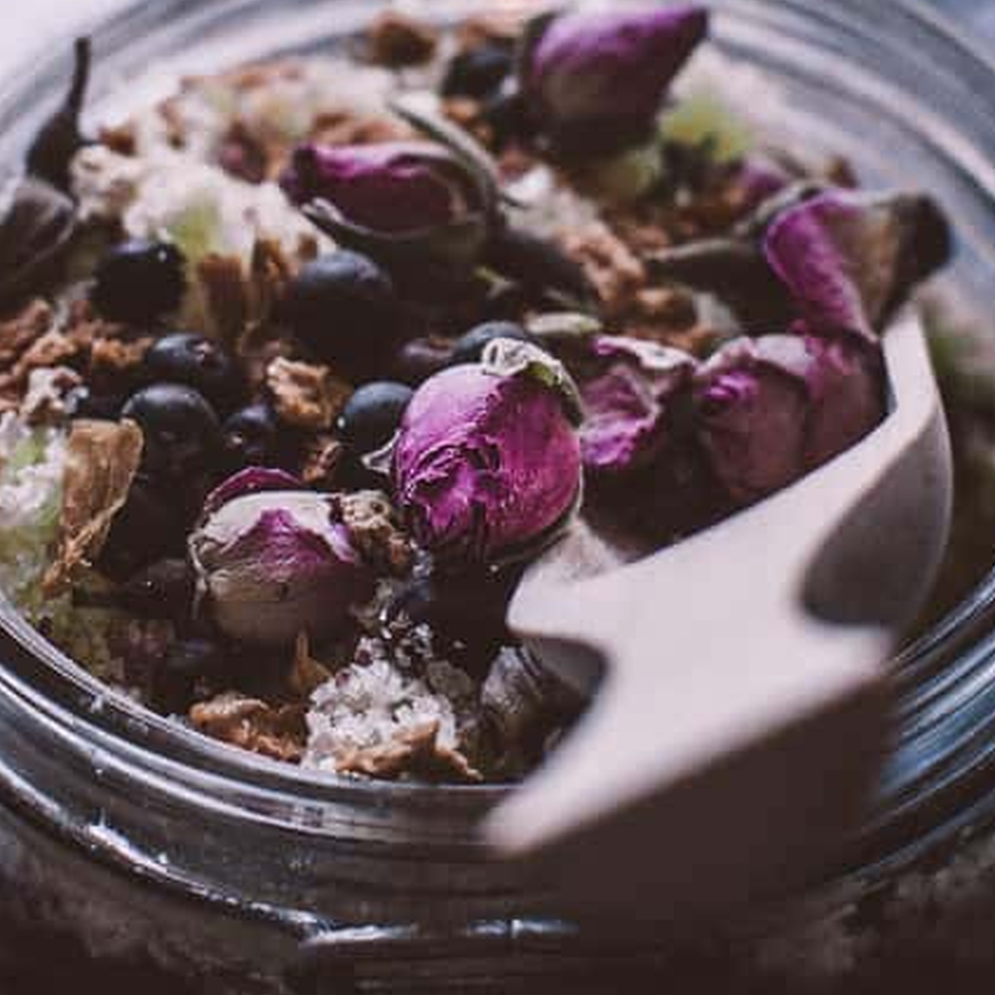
What's the actual width across the wooden scoop?
A. 113 millimetres
B. 27 millimetres
C. 56 millimetres
D. 13 millimetres
B
Quick check: the purple rose bud at (489, 454) wider than 30 millimetres?
A. Yes
B. No
B
dist the bath salt mixture at (425, 371) to the purple rose bud at (489, 454)?
A. 39 millimetres
B. 22 millimetres
B
Is it the bath salt mixture or the wooden scoop that's closer to the camera?
A. the bath salt mixture
B. the wooden scoop
B
